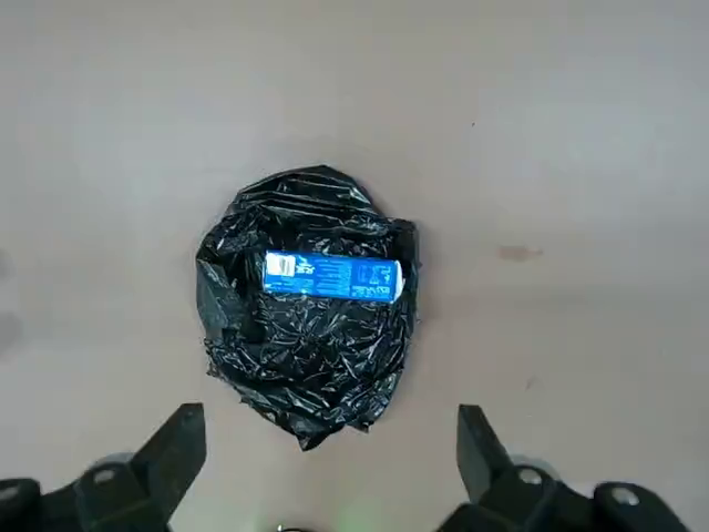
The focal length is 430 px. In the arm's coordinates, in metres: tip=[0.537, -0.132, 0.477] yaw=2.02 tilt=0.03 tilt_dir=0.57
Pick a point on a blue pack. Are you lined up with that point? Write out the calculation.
Blue pack: at (311, 274)
Going straight down, the gripper lands at: (354, 262)
Gap right in the picture ≈ -0.056 m
Gap up in the picture ≈ -0.015 m
Picture right, in the arm's axes = (cos(yaw), sin(yaw)) = (cos(2.02), sin(2.02)) = (-0.434, 0.901)
Picture up, in the arm's axes = (-sin(yaw), cos(yaw)) = (-0.901, -0.434)
Move = gap right × picture right + gap up × picture up = -0.056 × (-0.434, 0.901) + (-0.015) × (-0.901, -0.434) = (0.038, -0.044) m
Target = tip + move = (0.537, -0.132) + (0.038, -0.044) = (0.575, -0.176) m
Distance to move = √(0.038² + (-0.044)²) = 0.058 m
Lined up (within 0.02 m)? 0.058 ≥ 0.02, so no
